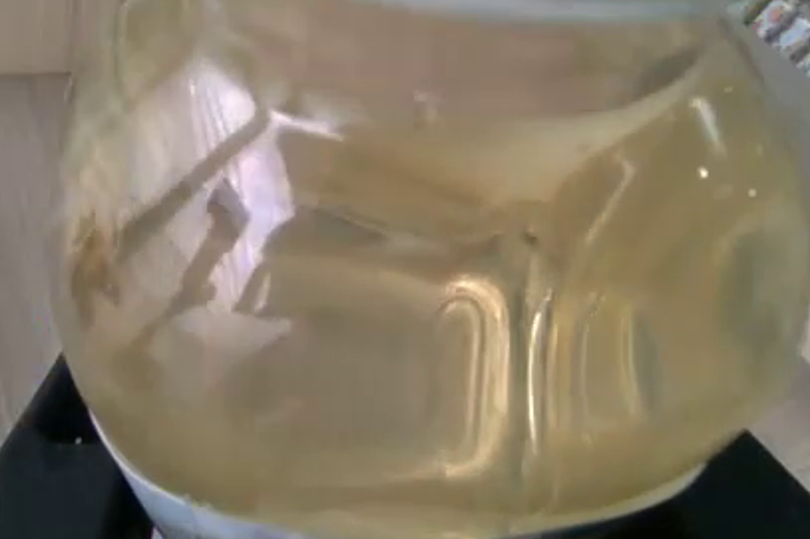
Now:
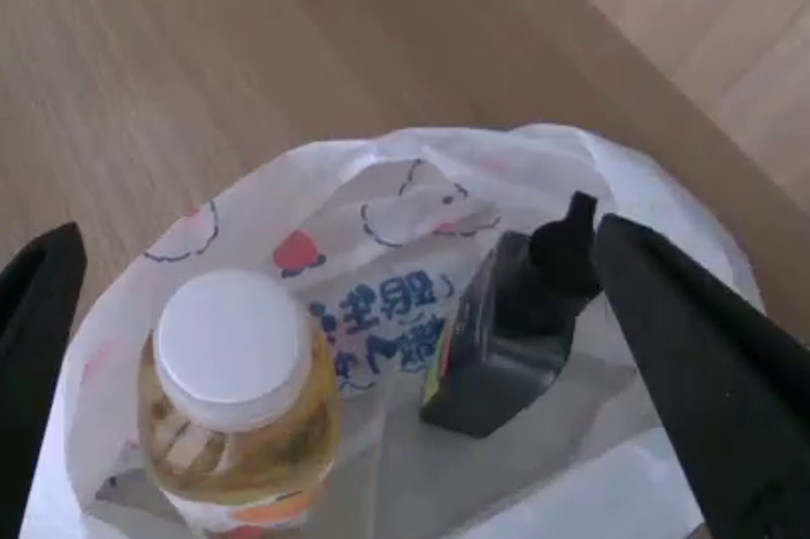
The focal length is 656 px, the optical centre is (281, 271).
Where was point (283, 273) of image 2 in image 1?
hidden
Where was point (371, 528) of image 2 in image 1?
out of view
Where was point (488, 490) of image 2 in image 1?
out of view
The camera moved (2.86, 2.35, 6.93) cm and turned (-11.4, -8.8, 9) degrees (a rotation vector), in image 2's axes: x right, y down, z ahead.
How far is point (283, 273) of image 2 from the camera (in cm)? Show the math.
Same point in image 1: hidden, so can't triangulate
Depth by eye ≈ 34.3 cm
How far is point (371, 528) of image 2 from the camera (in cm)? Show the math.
Same point in image 1: out of view, so can't triangulate
Depth by eye ≈ 31.1 cm
